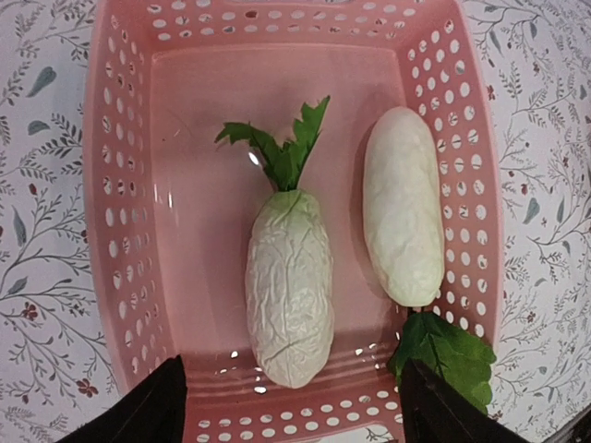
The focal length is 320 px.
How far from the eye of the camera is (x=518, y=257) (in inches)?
9.91

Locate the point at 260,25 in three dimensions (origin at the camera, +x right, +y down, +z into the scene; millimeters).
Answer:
(-21, -128, 182)

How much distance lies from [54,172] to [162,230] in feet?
0.33

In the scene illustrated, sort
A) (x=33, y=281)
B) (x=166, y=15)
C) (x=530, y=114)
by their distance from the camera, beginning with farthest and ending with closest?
(x=530, y=114), (x=33, y=281), (x=166, y=15)

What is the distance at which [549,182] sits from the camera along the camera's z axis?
260mm

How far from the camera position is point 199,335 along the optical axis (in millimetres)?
203

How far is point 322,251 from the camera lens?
0.562 ft

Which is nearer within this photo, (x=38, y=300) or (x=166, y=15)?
(x=166, y=15)

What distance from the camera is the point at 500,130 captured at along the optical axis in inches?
9.67

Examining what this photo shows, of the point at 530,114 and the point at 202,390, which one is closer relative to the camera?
the point at 202,390

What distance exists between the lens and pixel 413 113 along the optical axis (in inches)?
7.23

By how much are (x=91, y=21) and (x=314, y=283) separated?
0.861 ft

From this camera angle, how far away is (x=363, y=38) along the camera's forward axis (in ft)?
0.67

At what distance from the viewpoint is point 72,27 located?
0.18 meters

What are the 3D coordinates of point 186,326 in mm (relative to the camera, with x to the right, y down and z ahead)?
(-74, 76, 201)

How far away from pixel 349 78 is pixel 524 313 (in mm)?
286

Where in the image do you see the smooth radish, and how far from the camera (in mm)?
(403,206), 172 mm

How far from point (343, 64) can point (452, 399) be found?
22.2 centimetres

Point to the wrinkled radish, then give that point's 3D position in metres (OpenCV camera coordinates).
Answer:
(287, 285), at (-0.003, 0.036, 0.165)
